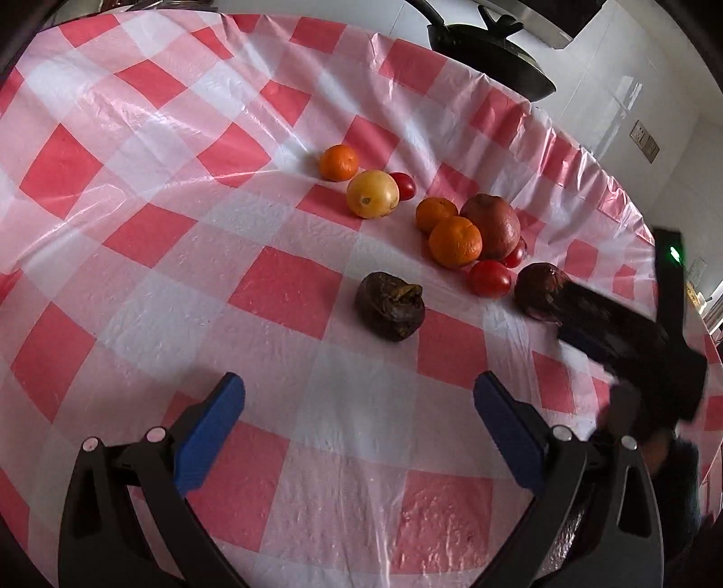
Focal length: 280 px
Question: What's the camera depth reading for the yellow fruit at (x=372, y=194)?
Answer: Around 8.4 inches

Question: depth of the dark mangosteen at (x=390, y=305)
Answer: Around 5.9 inches

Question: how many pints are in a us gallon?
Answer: 8 pints

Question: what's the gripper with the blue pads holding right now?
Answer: nothing, it's open and empty

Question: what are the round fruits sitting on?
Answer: a checked tablecloth

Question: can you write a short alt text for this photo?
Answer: an open gripper reaches over a red-and-white checked tablecloth with assorted fruit and small tomatoes on it.

